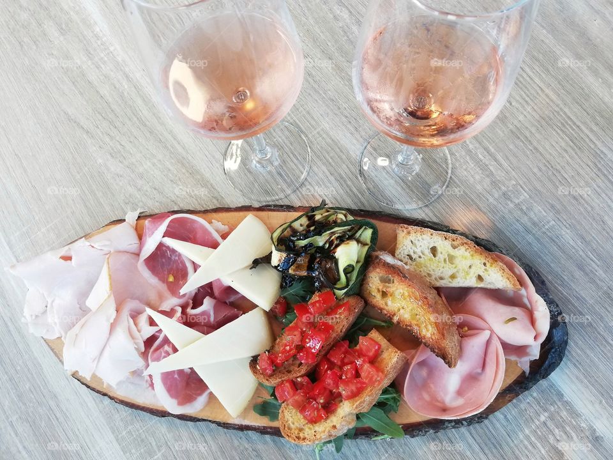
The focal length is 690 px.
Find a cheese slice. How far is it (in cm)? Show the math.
Pixel: (223, 344)
Endpoints: (146, 373), (269, 326)
Apparent span = sqrt((269 - 146)^2 + (373 - 326)^2) = 132 px
Real span ≈ 10.5 cm
Distance = focal length * real span / apparent span = 690 * 10.5 / 132 = 54.9 cm
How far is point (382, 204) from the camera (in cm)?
61.1
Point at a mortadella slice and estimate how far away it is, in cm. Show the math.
Pixel: (507, 313)
Endpoints: (444, 287), (543, 340)
Apparent span = sqrt((543 - 444)^2 + (340 - 287)^2) = 112 px
Real span ≈ 8.9 cm
Distance = focal length * real span / apparent span = 690 * 8.9 / 112 = 54.8 cm
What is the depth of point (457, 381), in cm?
55.2
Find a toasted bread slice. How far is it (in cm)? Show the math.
Pixel: (347, 407)
Endpoints: (292, 441), (404, 354)
Apparent span = sqrt((404 - 292)^2 + (441 - 354)^2) = 142 px
Real span ≈ 11.1 cm
Distance = focal length * real span / apparent span = 690 * 11.1 / 142 = 53.9 cm
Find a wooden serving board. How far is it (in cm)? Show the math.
Pixel: (394, 336)
Endpoints: (53, 340), (567, 336)
Apparent span = sqrt((567 - 53)^2 + (340 - 336)^2) = 514 px
Real span ≈ 42.3 cm
Distance = focal length * real span / apparent span = 690 * 42.3 / 514 = 56.8 cm
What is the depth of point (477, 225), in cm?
60.3
